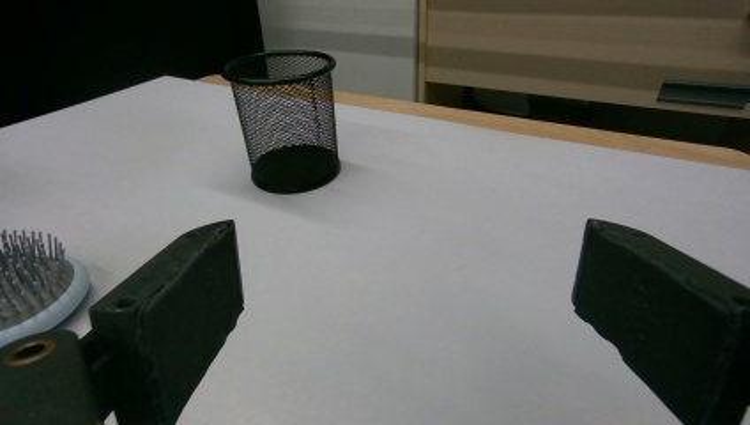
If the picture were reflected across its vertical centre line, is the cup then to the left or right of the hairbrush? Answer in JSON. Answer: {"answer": "left"}
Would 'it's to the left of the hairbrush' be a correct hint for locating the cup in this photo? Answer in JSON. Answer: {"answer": "no"}
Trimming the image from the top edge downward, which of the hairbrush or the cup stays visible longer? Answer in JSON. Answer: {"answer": "the hairbrush"}
